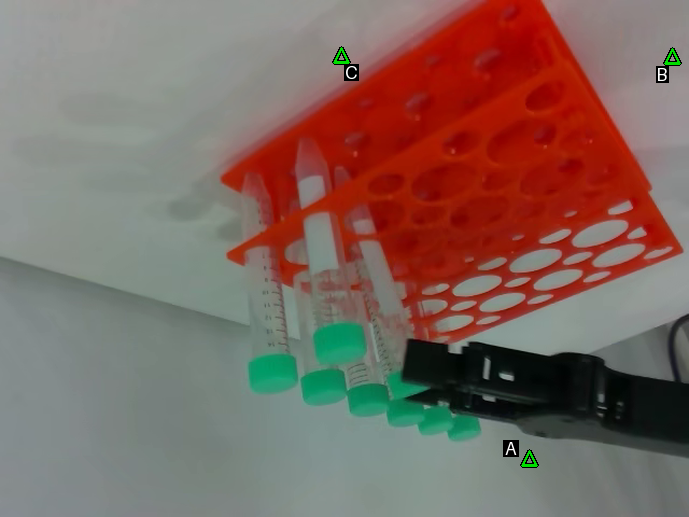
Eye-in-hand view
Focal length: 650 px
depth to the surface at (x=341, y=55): 28.0 cm
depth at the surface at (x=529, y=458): 75.6 cm
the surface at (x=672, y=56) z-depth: 31.0 cm
